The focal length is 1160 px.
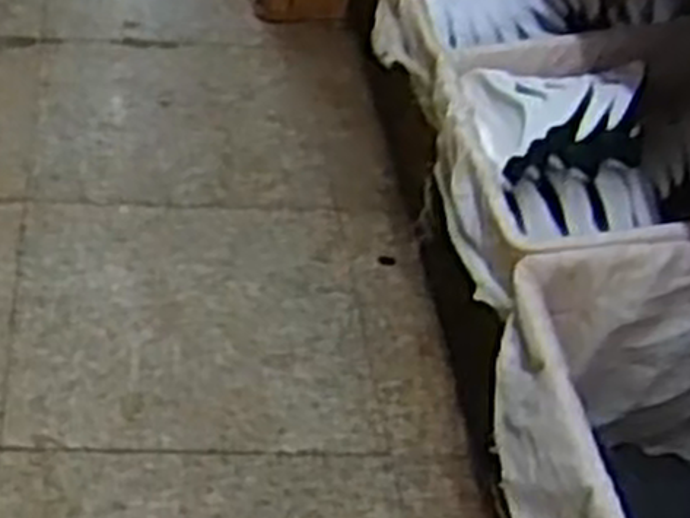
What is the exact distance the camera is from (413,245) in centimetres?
220.7

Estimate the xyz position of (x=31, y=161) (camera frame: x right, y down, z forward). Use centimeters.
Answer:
(-63.8, -20.1, 230.5)

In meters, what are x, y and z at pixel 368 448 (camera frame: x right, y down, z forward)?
(0.034, 0.304, 1.877)

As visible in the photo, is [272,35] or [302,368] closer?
[302,368]

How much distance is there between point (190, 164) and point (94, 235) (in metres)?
0.288

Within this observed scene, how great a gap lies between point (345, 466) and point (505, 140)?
564 mm

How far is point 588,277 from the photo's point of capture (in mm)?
1512

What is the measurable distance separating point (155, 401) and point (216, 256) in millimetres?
405

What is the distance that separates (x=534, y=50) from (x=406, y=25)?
21.7 centimetres

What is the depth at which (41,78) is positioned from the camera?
256.8 cm

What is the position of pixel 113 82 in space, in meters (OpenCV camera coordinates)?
(-0.529, -0.404, 2.613)

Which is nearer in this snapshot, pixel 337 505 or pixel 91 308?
pixel 337 505

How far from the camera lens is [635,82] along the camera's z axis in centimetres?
168.3

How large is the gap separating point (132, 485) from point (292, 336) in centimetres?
44.5

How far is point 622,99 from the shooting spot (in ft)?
5.364

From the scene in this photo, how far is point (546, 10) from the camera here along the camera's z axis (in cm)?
210.7

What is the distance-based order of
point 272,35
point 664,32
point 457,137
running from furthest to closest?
point 272,35 → point 664,32 → point 457,137

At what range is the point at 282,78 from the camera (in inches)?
109.66

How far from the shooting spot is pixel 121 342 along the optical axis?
6.490 ft

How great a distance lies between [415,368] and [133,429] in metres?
0.511

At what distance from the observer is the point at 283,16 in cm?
288.8

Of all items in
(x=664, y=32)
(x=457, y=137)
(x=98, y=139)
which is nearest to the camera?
(x=457, y=137)

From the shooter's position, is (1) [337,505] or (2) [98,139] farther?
(2) [98,139]
